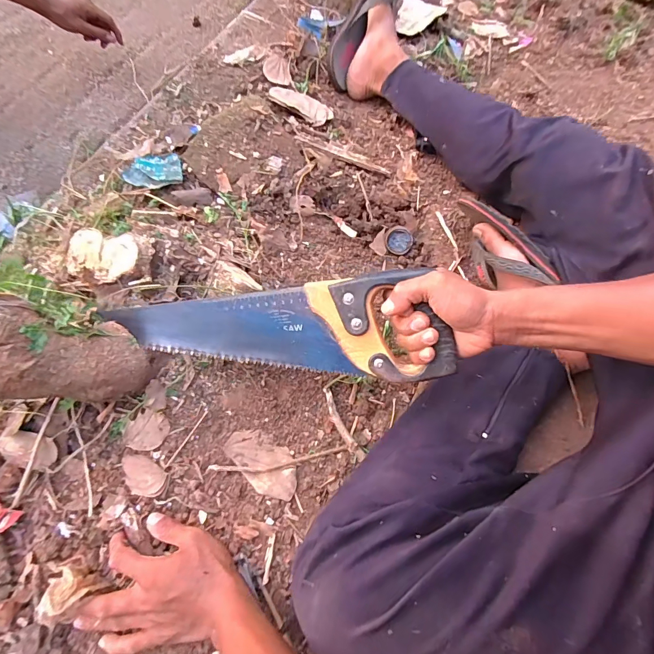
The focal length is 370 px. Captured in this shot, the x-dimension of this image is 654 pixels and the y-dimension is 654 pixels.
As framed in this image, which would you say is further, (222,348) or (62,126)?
(62,126)

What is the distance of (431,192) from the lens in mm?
583

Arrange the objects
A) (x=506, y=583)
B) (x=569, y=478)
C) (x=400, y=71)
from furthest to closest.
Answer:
(x=400, y=71), (x=569, y=478), (x=506, y=583)

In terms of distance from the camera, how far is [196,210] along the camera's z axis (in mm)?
552

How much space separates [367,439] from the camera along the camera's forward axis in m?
0.443

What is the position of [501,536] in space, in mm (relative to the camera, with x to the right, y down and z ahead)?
(144, 173, 303)

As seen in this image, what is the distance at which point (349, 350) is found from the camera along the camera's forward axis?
1.214ft

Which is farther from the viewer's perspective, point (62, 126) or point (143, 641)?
point (62, 126)

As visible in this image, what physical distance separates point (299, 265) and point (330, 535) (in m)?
0.343

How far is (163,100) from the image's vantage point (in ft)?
2.094

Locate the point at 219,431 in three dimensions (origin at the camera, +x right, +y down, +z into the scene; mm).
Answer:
(-129, 126, 442)

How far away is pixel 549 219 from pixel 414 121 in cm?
27.0

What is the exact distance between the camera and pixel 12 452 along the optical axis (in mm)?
412

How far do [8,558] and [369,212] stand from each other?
1.981 feet

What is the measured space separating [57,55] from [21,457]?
904 millimetres

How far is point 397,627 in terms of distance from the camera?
267 mm

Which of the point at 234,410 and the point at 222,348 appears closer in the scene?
the point at 222,348

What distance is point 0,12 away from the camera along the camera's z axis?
2.802ft

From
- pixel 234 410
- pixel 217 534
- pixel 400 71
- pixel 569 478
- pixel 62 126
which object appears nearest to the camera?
pixel 569 478

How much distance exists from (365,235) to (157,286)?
30.1 cm

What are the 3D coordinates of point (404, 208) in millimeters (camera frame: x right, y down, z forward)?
(118, -179, 555)

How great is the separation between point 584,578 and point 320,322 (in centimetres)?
30.4

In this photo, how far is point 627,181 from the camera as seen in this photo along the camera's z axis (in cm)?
41.3
